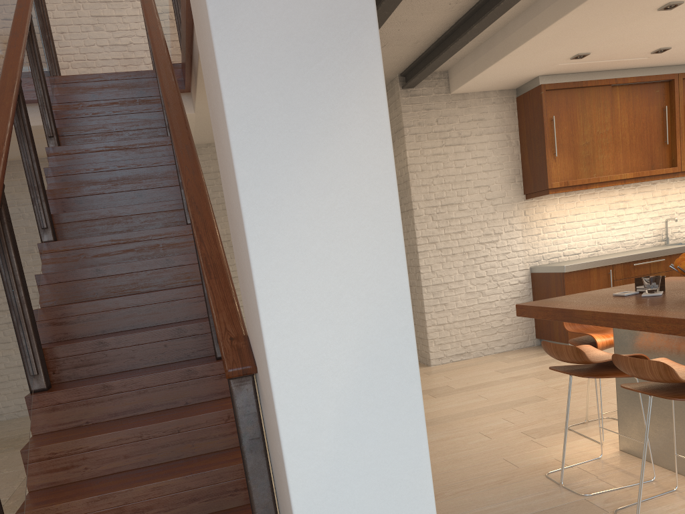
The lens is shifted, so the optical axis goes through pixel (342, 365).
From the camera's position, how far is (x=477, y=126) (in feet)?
20.3

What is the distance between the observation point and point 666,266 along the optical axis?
6.36 m

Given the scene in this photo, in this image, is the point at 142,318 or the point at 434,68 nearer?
the point at 142,318

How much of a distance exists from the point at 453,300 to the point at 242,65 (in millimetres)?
5129

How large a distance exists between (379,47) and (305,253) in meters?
0.59

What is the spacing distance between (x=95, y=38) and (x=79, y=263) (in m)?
4.33

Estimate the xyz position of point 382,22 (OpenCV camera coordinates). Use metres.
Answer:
(0.28, -2.41, 4.10)

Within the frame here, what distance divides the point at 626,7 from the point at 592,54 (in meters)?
1.16

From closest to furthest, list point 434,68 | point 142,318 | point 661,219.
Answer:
point 142,318 < point 434,68 < point 661,219

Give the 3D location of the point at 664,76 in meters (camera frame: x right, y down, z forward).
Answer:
(3.41, -3.06, 6.17)

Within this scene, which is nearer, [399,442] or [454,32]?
[399,442]

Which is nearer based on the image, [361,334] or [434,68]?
[361,334]

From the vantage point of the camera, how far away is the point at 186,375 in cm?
290

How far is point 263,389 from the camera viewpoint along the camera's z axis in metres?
1.88

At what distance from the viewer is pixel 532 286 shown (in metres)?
6.63

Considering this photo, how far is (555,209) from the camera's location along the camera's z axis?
21.6ft

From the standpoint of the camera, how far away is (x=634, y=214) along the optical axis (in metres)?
6.85

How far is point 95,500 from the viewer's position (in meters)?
2.38

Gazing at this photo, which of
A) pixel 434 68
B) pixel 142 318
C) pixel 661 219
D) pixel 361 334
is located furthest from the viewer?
pixel 661 219

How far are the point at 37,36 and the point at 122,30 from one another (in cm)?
225

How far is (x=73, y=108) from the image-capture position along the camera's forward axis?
5.01 m

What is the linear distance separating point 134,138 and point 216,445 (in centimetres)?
316

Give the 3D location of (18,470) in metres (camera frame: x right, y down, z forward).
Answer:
(-1.28, 0.41, 2.30)
